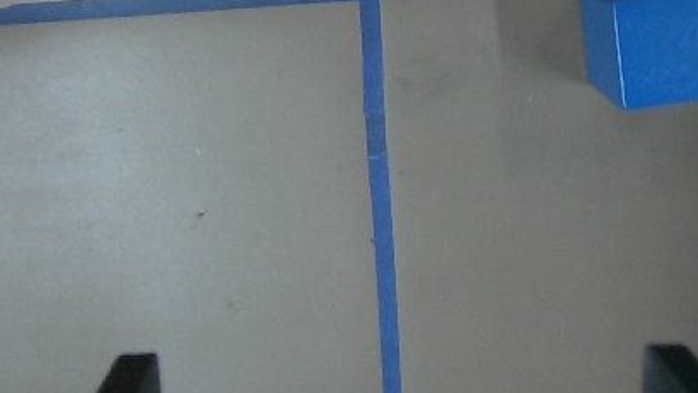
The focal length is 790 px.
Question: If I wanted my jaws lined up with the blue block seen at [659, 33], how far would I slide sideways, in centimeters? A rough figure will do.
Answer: right: 12 centimeters

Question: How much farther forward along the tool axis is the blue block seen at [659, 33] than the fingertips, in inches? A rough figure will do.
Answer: 7 inches

